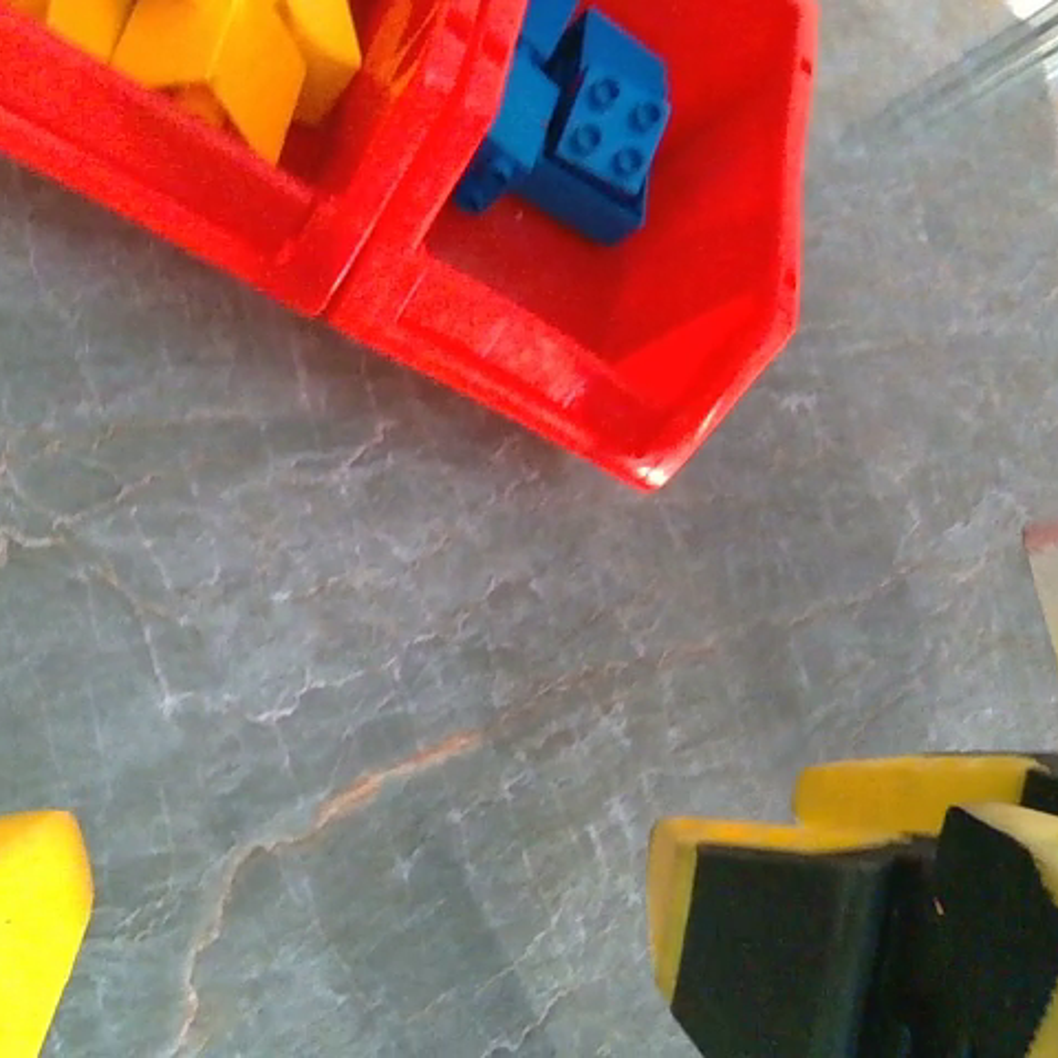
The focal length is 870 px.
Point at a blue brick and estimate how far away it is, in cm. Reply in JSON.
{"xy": [512, 148], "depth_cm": 26.6}
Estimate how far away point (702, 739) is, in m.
0.31
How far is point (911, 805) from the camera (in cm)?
22.7
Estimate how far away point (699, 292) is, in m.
0.29
